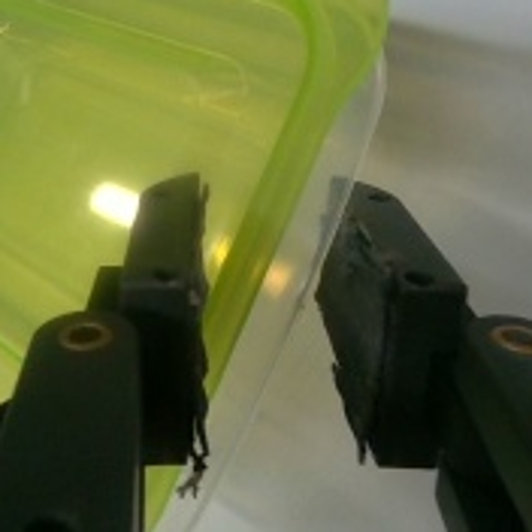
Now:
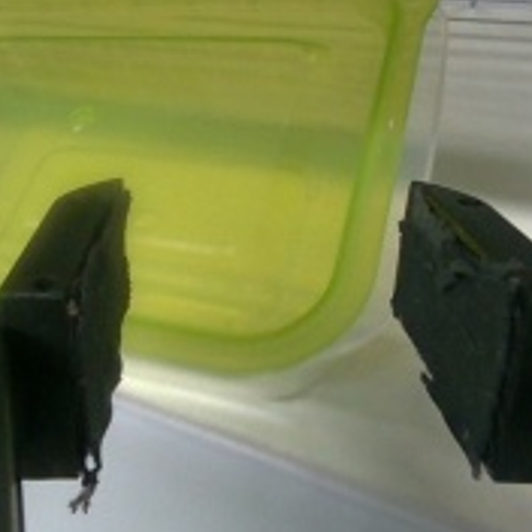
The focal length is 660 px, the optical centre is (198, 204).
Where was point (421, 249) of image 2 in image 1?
on the gripper
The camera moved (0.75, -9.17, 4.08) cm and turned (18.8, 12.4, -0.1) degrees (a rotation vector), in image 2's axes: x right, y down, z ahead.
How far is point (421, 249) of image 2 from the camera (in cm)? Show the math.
In image 1: it moves with the camera, so can't triangulate
Depth by eye ≈ 9.6 cm
